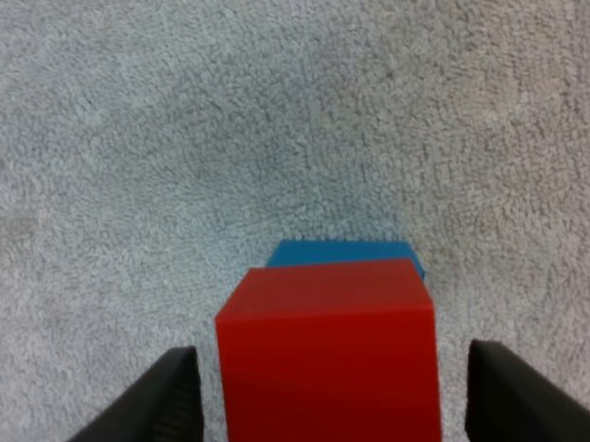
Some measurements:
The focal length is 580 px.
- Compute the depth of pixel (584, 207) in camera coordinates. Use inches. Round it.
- about 7 inches
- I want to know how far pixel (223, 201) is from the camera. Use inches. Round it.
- about 7 inches
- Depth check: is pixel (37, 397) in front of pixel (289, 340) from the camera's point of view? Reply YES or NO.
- NO
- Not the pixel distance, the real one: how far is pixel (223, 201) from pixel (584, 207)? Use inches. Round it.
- about 4 inches
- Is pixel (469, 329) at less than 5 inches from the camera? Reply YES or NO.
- NO
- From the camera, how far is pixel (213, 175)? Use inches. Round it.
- about 7 inches
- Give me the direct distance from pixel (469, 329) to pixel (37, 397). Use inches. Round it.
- about 6 inches
